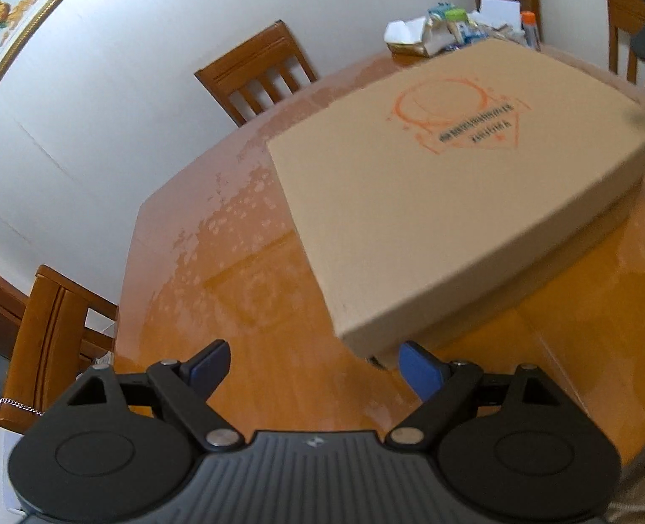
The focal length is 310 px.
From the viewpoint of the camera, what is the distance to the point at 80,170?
41.29 inches

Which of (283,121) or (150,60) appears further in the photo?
(150,60)

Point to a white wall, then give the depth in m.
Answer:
[86, 113], 0.900 m

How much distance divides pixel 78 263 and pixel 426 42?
1.825 metres

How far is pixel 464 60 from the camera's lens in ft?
0.712

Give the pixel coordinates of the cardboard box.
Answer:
(436, 206)

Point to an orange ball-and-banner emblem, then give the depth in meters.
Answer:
[457,117], 0.171 meters

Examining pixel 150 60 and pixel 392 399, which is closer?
pixel 392 399

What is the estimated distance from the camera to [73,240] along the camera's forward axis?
125.3 centimetres

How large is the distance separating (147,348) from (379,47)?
1338mm

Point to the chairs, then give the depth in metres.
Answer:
(255, 75), 1.001 metres

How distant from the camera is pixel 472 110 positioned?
171mm

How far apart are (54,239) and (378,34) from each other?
1.842 metres

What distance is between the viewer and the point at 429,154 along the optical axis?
16.2 centimetres

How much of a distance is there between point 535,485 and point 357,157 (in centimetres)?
18.2

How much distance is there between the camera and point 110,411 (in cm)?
5.8

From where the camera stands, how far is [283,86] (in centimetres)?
109.8

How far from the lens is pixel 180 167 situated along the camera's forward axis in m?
1.225

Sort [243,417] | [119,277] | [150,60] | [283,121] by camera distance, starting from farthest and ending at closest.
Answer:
[119,277] → [150,60] → [283,121] → [243,417]

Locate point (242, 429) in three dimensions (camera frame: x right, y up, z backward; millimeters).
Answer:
(-71, -149, -245)

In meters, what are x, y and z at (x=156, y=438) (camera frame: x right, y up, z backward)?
(-0.036, -0.038, -0.053)

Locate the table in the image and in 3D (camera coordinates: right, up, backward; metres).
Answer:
(243, 282), at (-0.091, -0.023, -0.354)
